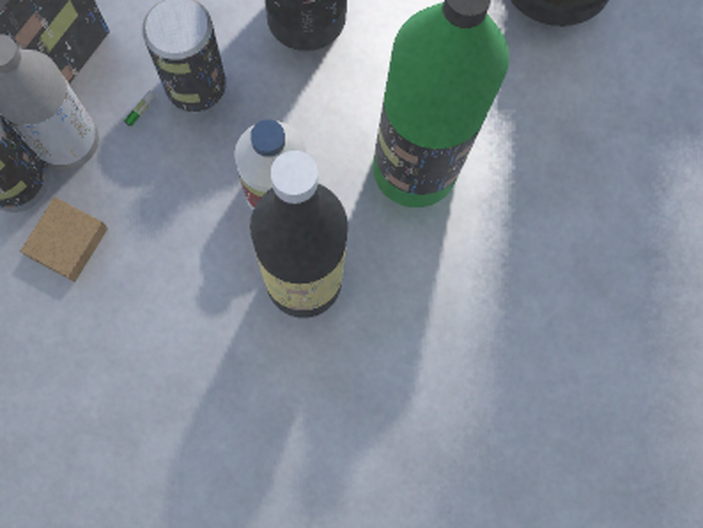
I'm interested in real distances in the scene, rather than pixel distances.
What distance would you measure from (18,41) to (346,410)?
1.524 feet

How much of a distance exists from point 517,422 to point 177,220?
38.7 centimetres

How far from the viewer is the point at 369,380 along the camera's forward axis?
0.77m

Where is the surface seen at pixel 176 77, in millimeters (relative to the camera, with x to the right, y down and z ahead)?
(-170, -181, 754)

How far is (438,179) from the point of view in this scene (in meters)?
0.74

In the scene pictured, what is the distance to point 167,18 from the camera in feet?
2.38

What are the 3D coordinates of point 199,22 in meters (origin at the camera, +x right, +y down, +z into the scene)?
(-0.142, -0.225, 0.725)

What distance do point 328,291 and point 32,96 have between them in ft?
1.02

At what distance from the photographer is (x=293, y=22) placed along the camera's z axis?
0.80 m

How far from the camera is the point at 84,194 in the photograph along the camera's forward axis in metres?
0.81

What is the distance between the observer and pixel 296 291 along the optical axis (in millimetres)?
666

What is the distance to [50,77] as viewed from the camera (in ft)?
2.25

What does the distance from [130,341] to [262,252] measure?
24.3 cm

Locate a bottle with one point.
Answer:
(38, 103)

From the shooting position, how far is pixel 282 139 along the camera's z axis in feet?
2.24
